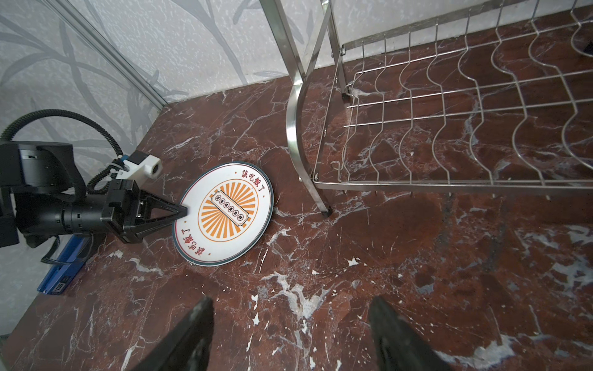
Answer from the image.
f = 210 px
[request] You're looking through the wrist camera. How would you move to aim straight at the dish rack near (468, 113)?
[reply] 253 millimeters right; 42 millimeters up
[request] What is the forward (approach-axis) distance from the jaw tips to the white plate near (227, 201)?
[reply] 269 millimeters
[request] Compute the lateral displacement of the white plate from the center of the fingertips.
[reply] 108 millimeters left
[request] What's the approach-axis offset to the dish rack from the fingertips?
[reply] 237 millimeters
